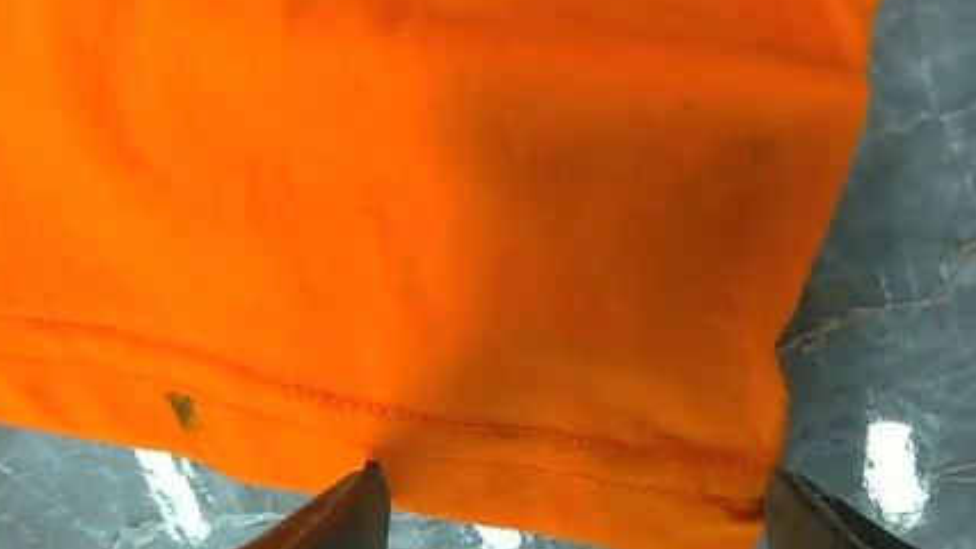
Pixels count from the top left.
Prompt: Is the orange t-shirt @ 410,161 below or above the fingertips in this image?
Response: Above

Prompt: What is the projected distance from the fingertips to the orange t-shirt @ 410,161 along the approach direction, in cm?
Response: About 3.2 centimetres

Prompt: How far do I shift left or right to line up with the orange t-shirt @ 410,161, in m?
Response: Left 0.025 metres

